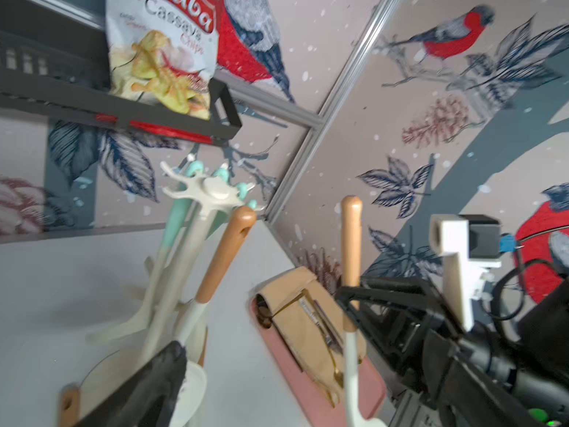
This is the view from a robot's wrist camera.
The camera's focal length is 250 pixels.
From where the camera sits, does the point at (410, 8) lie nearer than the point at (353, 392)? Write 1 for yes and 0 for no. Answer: 0
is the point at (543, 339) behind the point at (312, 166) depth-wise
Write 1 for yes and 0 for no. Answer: 0
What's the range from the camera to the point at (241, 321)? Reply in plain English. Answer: Depth: 632 millimetres.
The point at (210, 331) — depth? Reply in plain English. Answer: Estimated at 577 millimetres.
